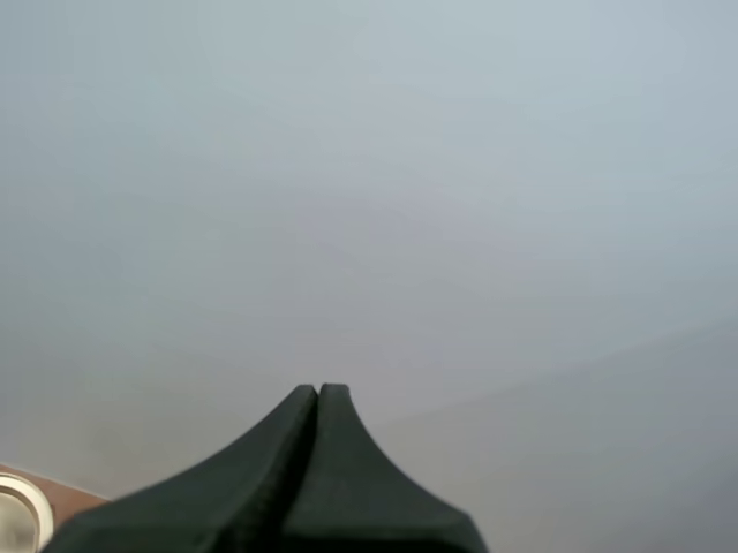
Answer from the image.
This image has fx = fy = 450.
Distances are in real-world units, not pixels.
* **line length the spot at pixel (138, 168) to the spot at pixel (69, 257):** 0.156 metres.
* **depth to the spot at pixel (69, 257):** 0.521 metres.
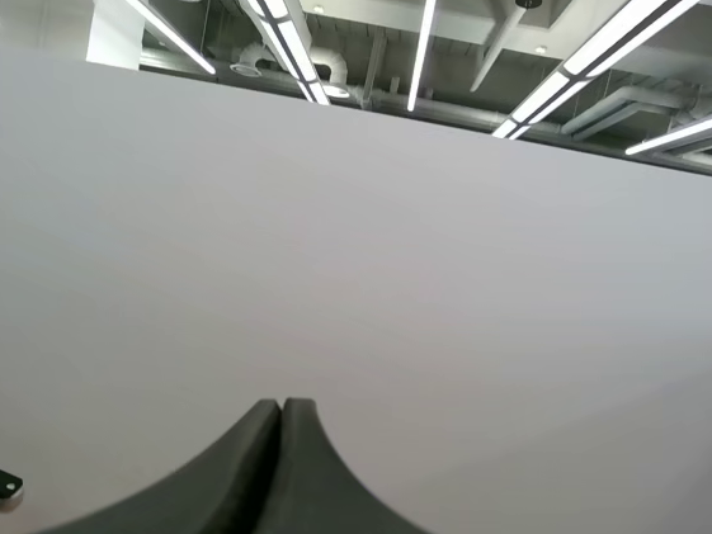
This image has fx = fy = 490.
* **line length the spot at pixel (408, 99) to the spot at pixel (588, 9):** 1.944 metres.
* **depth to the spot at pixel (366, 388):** 0.584 metres.
